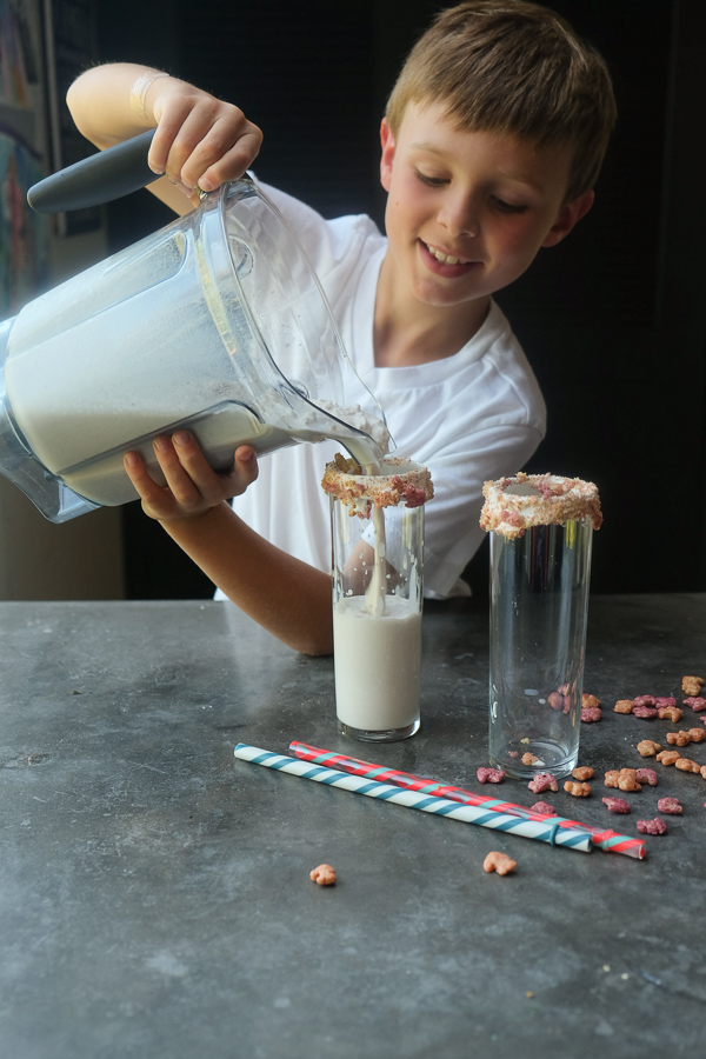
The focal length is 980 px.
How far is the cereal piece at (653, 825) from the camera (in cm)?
67.7
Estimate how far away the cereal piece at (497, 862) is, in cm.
63.5
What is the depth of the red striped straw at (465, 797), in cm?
71.9
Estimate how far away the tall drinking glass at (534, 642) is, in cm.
75.6
